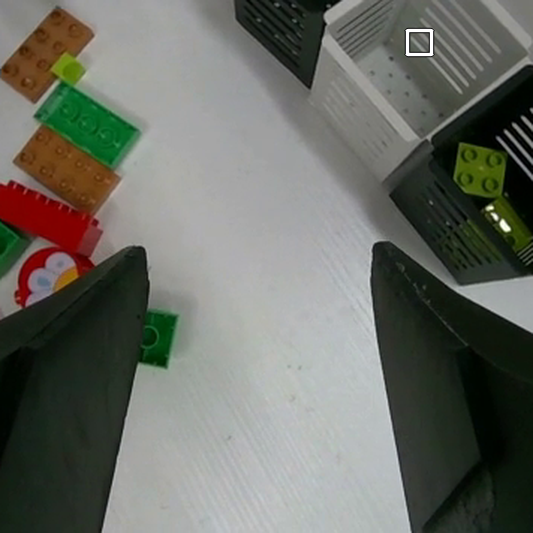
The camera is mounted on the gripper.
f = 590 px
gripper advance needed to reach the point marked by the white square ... 0.231m
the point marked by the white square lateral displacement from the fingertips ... right 0.096m
